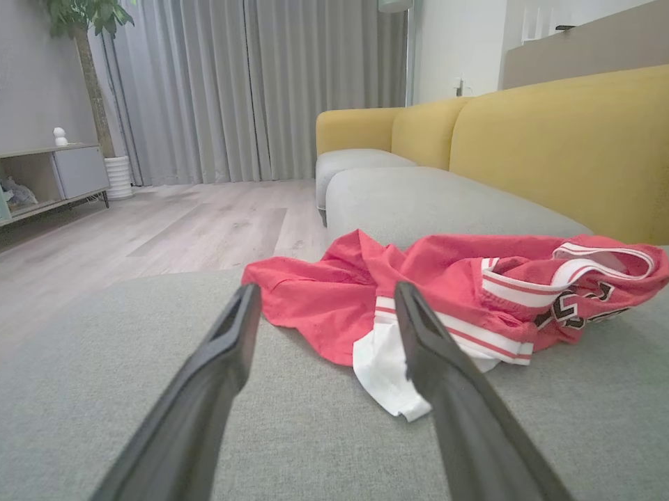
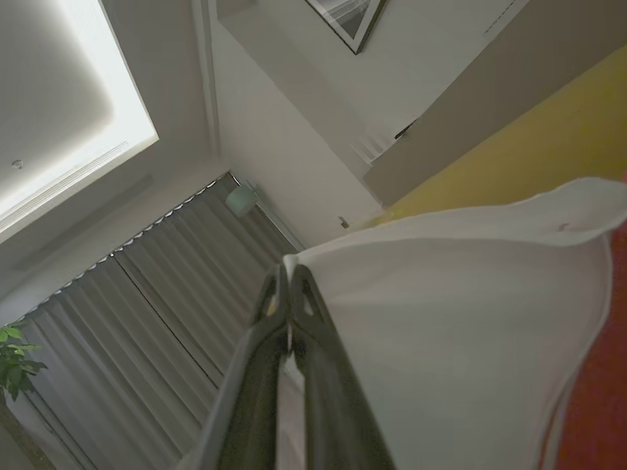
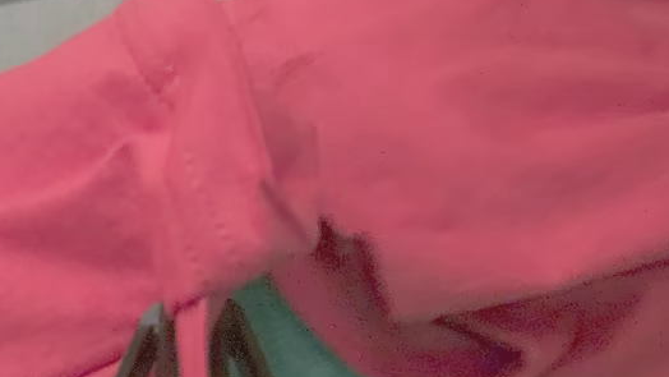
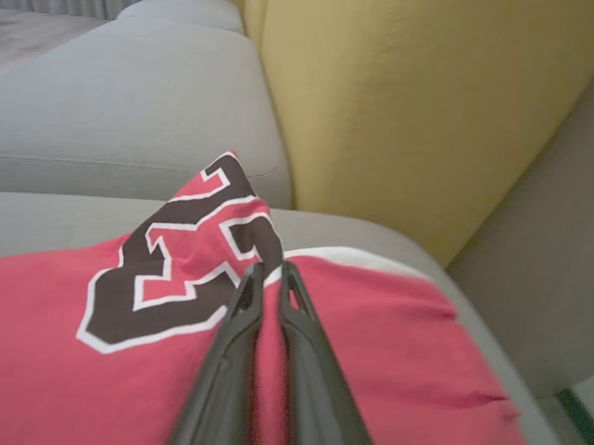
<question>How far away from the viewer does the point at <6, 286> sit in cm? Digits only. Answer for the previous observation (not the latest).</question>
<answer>11.6</answer>
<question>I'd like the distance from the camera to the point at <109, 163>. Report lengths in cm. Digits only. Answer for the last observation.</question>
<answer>38.3</answer>
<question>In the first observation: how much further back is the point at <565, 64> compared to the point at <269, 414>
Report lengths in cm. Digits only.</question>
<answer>108.2</answer>
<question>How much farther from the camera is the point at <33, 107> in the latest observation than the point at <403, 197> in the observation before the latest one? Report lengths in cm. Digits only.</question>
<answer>28.4</answer>
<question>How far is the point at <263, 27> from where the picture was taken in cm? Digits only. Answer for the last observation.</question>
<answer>127.1</answer>
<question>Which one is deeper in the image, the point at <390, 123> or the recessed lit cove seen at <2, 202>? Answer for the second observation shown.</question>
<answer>recessed lit cove seen at <2, 202></answer>
